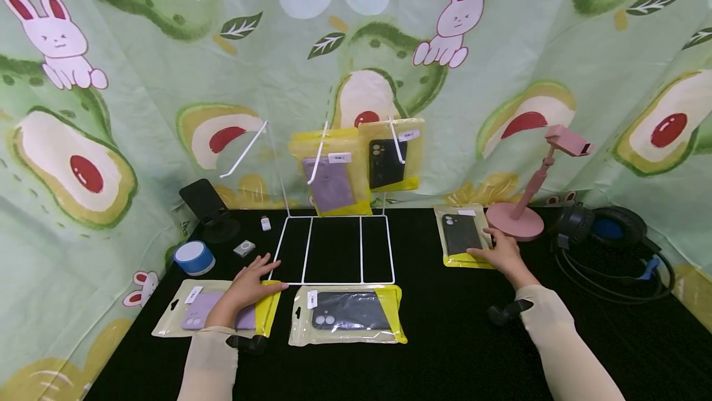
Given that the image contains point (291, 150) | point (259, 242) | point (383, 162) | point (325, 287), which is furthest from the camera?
point (383, 162)

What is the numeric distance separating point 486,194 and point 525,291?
0.944 ft

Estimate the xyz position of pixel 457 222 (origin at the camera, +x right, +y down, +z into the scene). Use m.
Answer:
(0.246, 0.058, 0.657)

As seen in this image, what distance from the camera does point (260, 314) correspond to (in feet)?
1.628

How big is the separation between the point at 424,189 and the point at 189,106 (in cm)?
49.7

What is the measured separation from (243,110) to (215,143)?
109 mm

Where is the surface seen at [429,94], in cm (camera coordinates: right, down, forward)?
(13.6, -21.4, 50.0)

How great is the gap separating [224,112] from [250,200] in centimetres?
27.5

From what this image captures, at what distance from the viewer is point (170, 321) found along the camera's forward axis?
49.5 centimetres

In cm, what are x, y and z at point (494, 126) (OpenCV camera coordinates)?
(26.1, -15.3, 51.2)

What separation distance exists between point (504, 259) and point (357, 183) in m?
0.311

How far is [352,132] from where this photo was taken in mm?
474

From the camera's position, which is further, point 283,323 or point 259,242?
point 259,242

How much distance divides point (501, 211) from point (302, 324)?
1.742 ft

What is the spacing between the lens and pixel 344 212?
566mm

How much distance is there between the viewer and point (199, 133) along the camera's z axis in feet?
1.751

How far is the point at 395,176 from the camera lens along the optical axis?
2.513 ft

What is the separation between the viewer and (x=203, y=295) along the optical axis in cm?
53.8

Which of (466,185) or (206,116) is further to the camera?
(466,185)

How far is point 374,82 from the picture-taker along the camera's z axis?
0.456 m

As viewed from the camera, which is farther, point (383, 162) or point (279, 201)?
point (383, 162)

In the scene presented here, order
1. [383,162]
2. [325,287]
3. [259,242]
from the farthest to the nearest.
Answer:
[383,162] > [259,242] > [325,287]

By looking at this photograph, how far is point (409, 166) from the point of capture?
570 mm
